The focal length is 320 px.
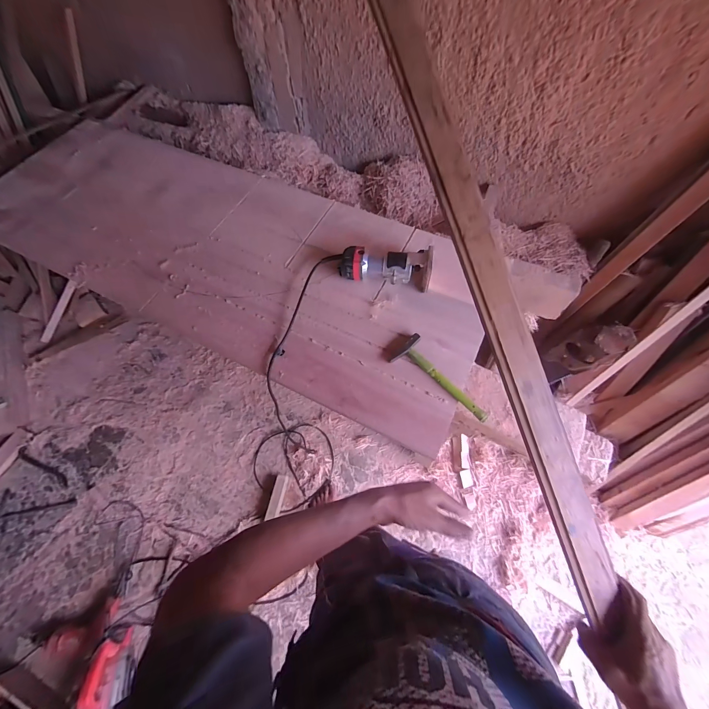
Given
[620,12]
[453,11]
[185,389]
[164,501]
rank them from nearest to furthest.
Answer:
[620,12], [453,11], [164,501], [185,389]

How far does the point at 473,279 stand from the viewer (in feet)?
1.327

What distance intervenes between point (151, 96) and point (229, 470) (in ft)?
5.171

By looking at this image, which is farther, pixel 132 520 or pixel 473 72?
pixel 132 520

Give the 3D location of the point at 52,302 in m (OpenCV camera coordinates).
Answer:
(-1.489, -0.256, 1.576)

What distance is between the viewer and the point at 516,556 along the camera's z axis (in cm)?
117.5

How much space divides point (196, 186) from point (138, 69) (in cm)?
79.0

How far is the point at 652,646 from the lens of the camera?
0.377m

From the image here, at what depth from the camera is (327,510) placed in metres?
0.395

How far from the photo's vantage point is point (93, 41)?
1249mm

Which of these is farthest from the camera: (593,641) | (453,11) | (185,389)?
(185,389)

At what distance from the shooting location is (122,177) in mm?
1031

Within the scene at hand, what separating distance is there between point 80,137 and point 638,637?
6.040 ft

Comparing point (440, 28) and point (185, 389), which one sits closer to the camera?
point (440, 28)

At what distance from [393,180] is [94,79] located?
1.386 meters

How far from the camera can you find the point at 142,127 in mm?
1334

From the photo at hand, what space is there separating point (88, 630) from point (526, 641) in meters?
1.371

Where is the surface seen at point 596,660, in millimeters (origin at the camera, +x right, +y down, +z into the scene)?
(298, 377, 393)

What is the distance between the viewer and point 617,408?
1.090 metres

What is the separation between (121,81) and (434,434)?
6.088 feet

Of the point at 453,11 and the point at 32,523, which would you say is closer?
the point at 453,11

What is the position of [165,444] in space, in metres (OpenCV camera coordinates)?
(-0.803, 0.383, 1.357)

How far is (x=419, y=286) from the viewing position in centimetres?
79.6
